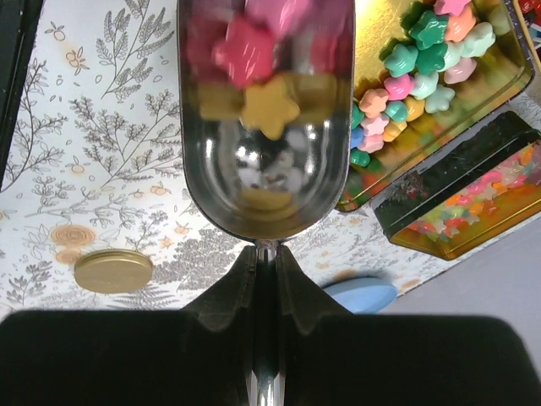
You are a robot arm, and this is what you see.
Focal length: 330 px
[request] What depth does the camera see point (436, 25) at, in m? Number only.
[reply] 0.212
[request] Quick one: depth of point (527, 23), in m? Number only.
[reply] 0.234
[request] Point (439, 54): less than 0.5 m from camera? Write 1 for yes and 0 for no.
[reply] 1
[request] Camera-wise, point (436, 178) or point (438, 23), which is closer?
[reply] point (438, 23)
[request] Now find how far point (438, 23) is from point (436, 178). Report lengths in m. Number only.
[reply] 0.166
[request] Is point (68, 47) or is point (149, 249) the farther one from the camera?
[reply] point (149, 249)
